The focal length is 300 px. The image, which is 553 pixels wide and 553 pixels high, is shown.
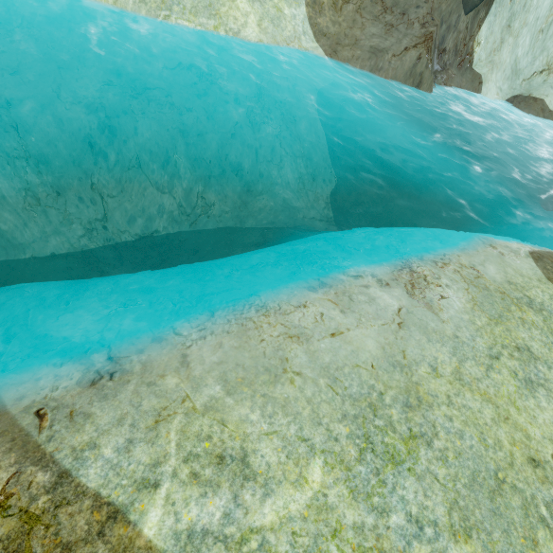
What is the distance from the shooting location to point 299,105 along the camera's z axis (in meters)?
14.7

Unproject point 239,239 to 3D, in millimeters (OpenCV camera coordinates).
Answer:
(-1621, -1634, 13334)

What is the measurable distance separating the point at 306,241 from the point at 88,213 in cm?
955

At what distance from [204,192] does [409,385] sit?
38.2 ft

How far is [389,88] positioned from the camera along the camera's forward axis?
15683 mm

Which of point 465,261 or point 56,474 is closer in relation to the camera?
point 56,474

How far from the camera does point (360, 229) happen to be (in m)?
8.84

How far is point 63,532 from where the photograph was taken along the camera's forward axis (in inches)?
110

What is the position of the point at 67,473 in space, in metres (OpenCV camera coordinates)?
(-2.12, 2.01, 3.12)

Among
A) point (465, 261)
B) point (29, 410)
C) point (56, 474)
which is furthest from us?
point (465, 261)

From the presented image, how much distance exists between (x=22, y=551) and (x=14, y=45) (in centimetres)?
1557

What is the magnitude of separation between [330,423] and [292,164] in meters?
12.7

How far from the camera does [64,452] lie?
3.27m

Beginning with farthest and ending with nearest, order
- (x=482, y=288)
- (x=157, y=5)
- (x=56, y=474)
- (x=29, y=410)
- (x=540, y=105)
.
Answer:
(x=540, y=105), (x=157, y=5), (x=482, y=288), (x=29, y=410), (x=56, y=474)

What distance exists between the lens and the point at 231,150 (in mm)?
13336

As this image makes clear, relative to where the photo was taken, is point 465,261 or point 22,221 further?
point 22,221

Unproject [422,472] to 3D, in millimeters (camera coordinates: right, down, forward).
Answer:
(1978, 2651, 4024)

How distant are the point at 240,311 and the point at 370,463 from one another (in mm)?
2958

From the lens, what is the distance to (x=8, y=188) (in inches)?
424

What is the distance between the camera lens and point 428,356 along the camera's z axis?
5.22 metres

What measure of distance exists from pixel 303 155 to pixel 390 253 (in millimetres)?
9153

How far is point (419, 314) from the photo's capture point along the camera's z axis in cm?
582

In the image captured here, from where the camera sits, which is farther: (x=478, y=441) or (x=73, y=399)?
(x=478, y=441)
